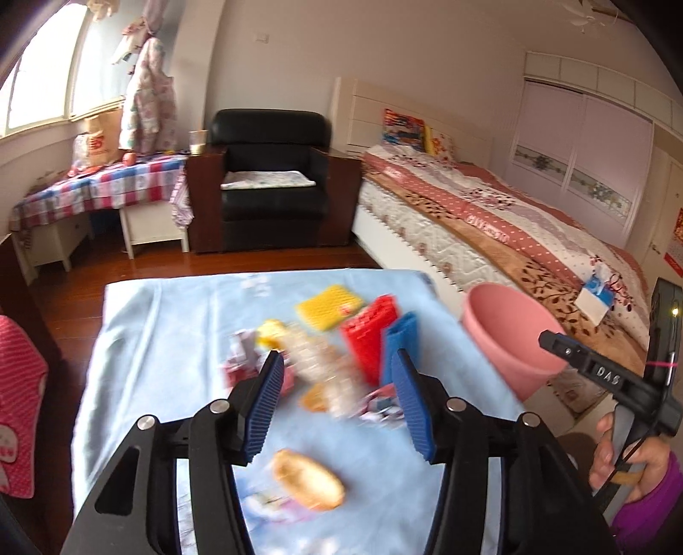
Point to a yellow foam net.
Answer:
[329, 306]

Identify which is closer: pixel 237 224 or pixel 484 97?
pixel 237 224

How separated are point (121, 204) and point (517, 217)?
5.746 feet

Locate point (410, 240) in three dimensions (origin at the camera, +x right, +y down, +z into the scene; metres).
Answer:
(0.303, -0.217, 1.100)

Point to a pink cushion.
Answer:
(19,406)

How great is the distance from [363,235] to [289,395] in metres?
1.30

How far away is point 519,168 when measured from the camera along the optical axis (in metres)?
2.41

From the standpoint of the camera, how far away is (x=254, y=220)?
4.182 feet

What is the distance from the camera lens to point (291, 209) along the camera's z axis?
51.09 inches

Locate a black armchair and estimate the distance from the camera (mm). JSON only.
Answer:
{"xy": [272, 204], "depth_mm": 1243}

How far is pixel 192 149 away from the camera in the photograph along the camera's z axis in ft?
3.36

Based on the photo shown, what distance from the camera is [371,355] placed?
24.1 centimetres

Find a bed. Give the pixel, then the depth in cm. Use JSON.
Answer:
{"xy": [491, 226], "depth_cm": 75.8}

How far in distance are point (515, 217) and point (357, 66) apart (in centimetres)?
172.2

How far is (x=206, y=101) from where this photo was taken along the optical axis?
130.6cm

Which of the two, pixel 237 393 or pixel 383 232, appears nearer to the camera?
pixel 237 393

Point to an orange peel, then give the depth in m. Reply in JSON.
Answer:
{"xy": [307, 480], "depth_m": 0.175}

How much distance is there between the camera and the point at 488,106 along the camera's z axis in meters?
1.97

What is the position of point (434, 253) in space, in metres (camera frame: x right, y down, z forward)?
(0.366, -0.141, 0.970)

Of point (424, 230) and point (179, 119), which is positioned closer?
point (424, 230)

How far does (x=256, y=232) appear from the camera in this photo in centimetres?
132.1

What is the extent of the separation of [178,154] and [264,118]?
0.65 m

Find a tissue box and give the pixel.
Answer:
(596, 295)
